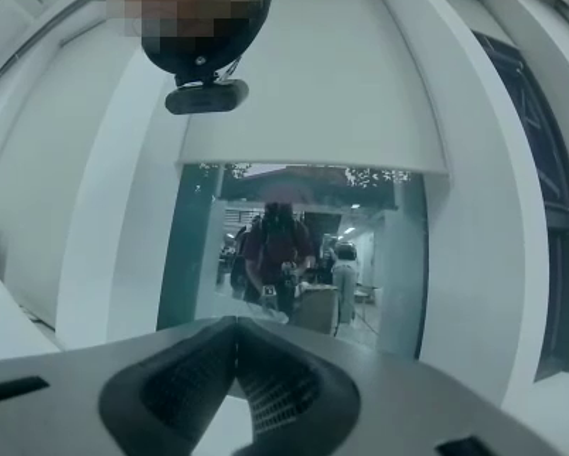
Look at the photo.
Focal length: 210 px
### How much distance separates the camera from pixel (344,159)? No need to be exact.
54 cm

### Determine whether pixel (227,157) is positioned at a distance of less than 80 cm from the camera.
yes

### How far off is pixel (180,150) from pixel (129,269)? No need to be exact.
38 cm

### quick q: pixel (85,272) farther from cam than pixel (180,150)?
no

